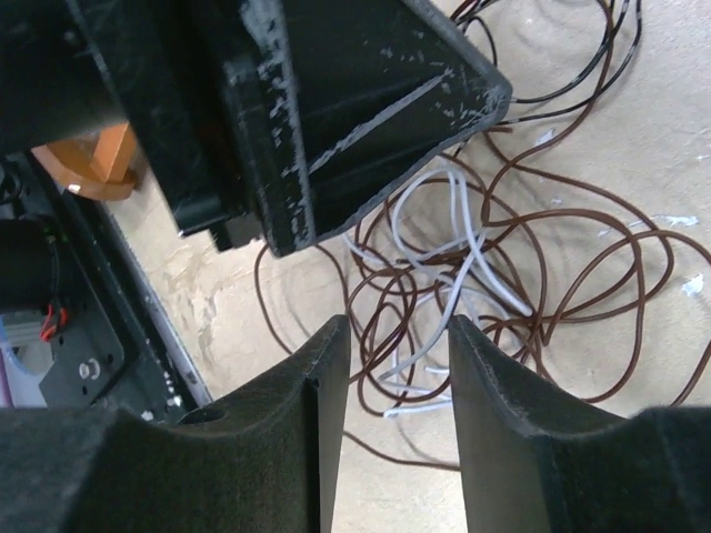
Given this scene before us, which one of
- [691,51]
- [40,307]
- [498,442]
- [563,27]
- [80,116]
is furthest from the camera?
[40,307]

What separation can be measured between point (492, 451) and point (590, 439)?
0.037 m

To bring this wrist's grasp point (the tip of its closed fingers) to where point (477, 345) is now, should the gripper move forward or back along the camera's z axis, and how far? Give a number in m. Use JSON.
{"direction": "back", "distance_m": 0.040}

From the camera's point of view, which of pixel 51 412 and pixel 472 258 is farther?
pixel 472 258

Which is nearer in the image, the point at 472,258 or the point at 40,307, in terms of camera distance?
the point at 472,258

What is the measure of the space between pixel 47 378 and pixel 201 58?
0.361 meters

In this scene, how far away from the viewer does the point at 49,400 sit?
370 mm

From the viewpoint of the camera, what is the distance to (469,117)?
5.39 inches

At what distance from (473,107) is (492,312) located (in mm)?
85

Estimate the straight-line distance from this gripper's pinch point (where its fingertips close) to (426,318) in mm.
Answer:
59

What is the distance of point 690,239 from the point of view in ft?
0.486

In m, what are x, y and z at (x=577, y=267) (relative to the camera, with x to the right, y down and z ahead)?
(0.081, 0.000, 0.169)

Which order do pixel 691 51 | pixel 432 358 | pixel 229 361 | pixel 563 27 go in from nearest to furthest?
pixel 691 51 → pixel 563 27 → pixel 432 358 → pixel 229 361

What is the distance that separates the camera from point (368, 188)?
12.6 centimetres

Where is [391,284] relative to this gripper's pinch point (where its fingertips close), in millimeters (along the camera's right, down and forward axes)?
(3, -10, 63)

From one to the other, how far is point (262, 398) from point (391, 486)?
16.1 cm

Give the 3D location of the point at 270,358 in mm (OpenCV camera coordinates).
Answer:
(-44, 48, 259)

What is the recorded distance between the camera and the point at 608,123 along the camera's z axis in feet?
0.527

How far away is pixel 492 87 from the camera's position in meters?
0.133

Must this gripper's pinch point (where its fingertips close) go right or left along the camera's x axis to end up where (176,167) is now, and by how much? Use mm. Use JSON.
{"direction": "left", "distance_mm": 47}

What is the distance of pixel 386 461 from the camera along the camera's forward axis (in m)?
0.221

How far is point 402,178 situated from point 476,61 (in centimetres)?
3.6

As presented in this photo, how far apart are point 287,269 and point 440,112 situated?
0.456 feet

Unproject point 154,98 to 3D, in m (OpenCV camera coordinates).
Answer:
(-0.033, -0.028, 0.085)

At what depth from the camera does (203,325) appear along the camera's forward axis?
11.29 inches

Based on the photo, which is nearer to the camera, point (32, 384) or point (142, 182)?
point (142, 182)

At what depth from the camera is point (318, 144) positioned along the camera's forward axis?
0.355 feet
